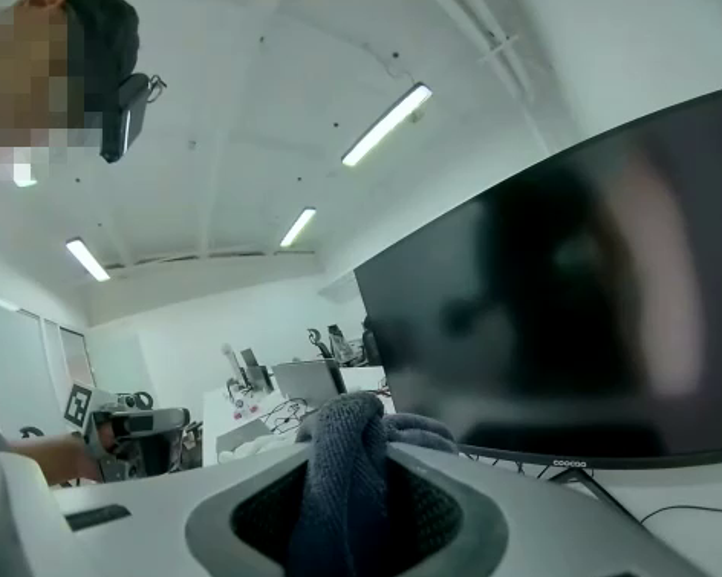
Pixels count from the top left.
Measured from the camera, is the cloth located at column 338, row 530 farther than the spot at column 461, row 129?

No

depth of the spot at column 438, row 167
Measure in metres. A rough figure will do. Just the number.

2.9

Find the distance between the spot at column 429, row 305 and the cloth located at column 338, row 530. Measure in metres. A rough figure will do. Just the number.

0.3

Compute the depth of the spot at column 321, row 130 in camera coordinates. Measure in metres. A rough figure will do. Just the number.

2.5

More than 0.53m between the camera and the spot at column 429, row 305?

No

What's the depth to the spot at column 164, row 395 in metres? A rough figure will do. Just the number.

2.8

Could you estimate how far the spot at column 172, row 309 is from the camera in metres? A rough figure will do. Just the number.

3.3

Estimate how far the spot at column 321, row 130 lies from the spot at column 164, row 395 in the physical scene. Measure in metres. A rough figure will do. Just the number.

4.5

